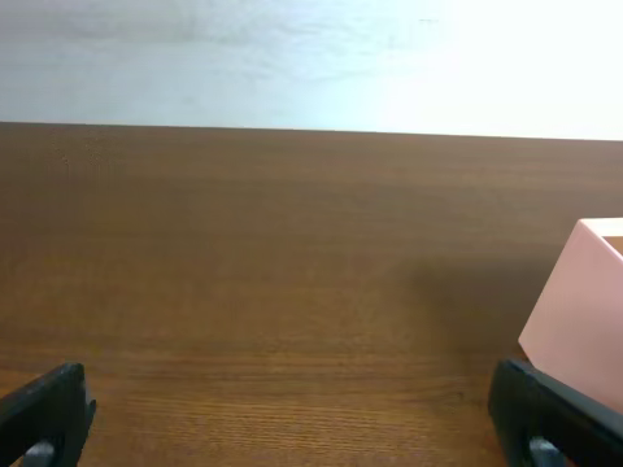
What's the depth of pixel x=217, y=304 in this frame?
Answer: Close to 313 mm.
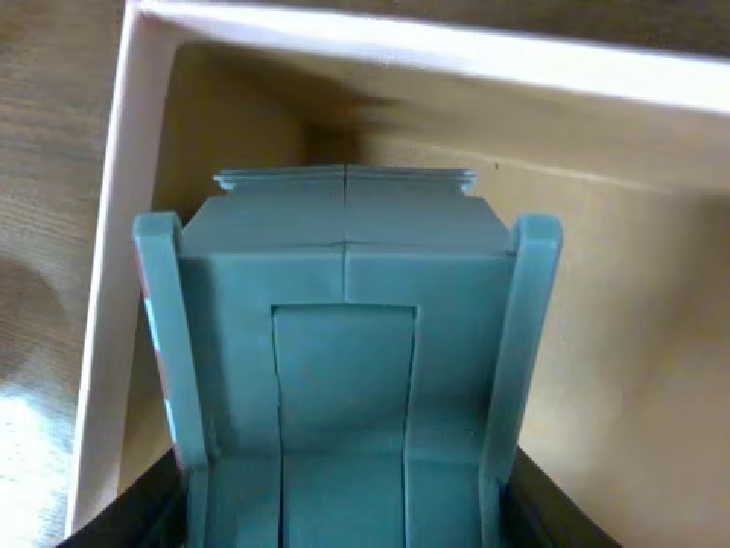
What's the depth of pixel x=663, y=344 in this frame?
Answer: Close to 167 mm.
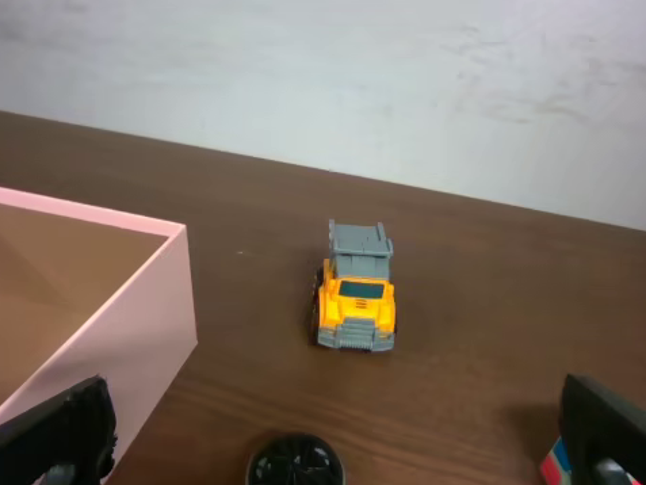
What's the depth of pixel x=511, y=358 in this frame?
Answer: Close to 345 mm.
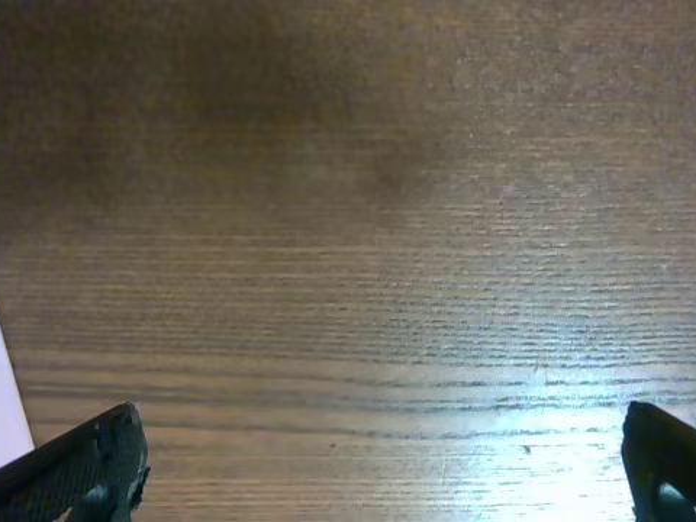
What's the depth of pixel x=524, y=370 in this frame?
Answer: Close to 163 mm.
